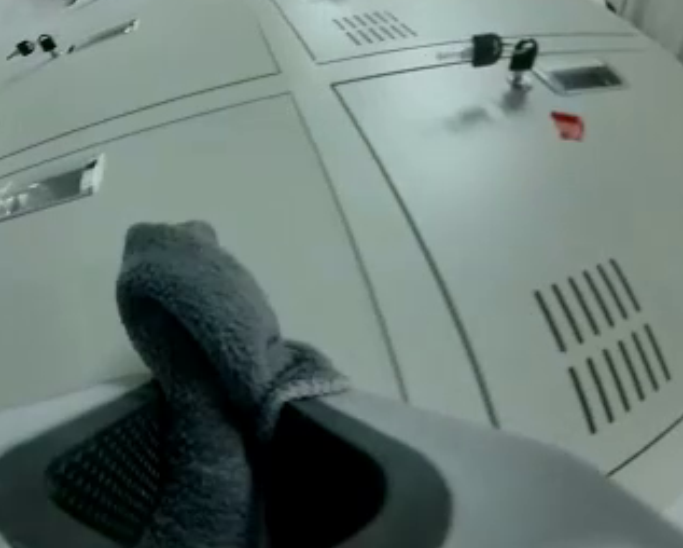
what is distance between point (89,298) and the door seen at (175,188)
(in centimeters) 8.0 cm
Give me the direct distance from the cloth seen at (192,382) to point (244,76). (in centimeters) 23.2 cm
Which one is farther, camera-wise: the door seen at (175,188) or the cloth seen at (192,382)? the door
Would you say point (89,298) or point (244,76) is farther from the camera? point (244,76)
